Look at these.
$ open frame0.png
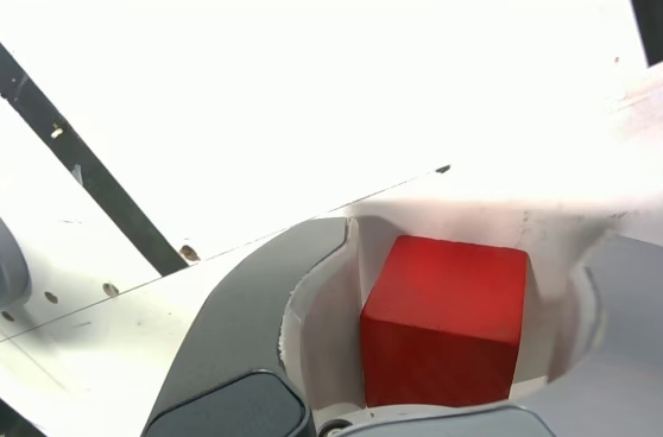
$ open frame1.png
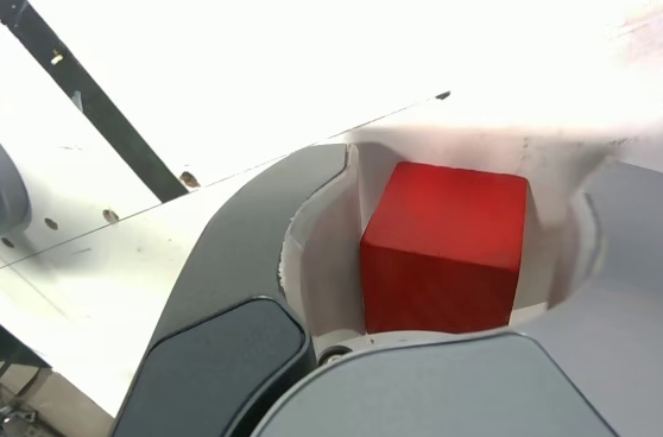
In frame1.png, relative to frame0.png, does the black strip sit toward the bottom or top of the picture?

top

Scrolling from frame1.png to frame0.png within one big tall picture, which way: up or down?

up

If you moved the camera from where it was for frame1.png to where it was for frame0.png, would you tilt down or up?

up

